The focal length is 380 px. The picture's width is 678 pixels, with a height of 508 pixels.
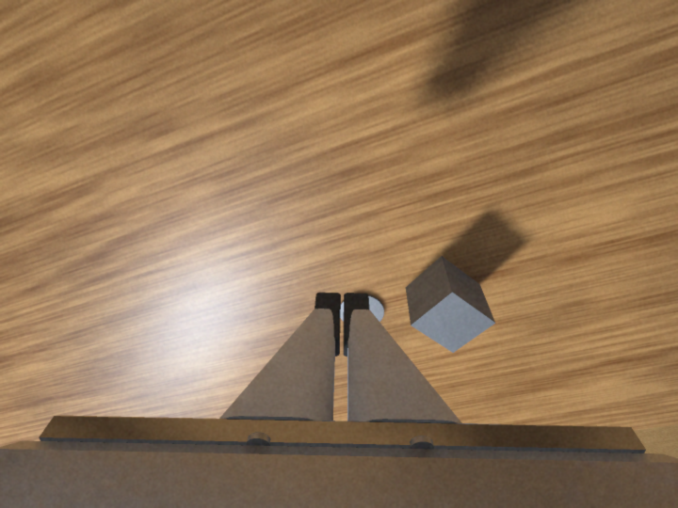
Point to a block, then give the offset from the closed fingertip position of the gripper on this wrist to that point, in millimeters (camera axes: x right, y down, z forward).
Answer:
[447,305], offset (47, 6, 35)

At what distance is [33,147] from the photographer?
171 millimetres

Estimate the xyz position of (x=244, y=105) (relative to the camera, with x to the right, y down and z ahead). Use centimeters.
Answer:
(-3.8, -6.0, 15.6)

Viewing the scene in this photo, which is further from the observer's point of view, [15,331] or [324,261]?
[15,331]

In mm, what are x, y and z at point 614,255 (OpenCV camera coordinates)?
(132, 1, 184)

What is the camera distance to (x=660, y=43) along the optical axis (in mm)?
136

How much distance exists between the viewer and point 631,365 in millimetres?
224

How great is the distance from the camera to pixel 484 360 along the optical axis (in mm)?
229

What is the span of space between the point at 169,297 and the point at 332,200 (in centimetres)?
11.1

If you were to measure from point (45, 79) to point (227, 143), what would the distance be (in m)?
0.07

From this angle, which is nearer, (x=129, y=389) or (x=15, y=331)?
(x=15, y=331)

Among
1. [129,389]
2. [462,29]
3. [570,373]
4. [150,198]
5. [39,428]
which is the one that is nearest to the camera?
[462,29]

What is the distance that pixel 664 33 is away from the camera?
13.4 centimetres

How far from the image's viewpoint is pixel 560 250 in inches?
7.27

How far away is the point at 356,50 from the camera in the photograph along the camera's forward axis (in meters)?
0.14

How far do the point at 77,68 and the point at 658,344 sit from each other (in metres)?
0.31

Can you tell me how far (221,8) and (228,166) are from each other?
59mm

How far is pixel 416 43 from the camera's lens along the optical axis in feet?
0.46
